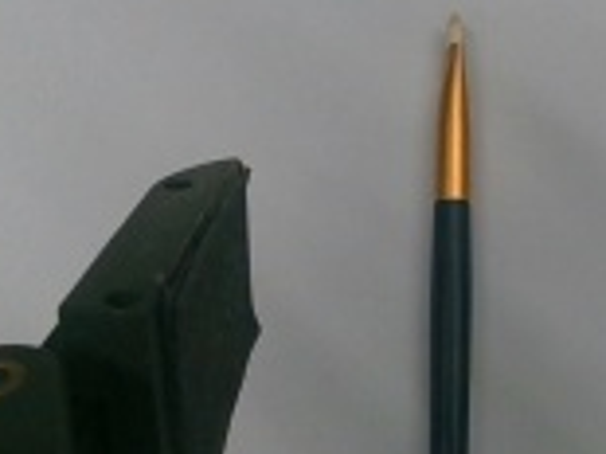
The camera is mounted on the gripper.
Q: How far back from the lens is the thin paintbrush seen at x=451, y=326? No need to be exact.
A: 16 centimeters
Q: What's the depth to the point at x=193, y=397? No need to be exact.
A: 8 centimeters
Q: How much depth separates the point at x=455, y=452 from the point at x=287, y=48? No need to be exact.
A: 3 centimeters
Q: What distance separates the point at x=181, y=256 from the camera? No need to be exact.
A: 8 centimeters
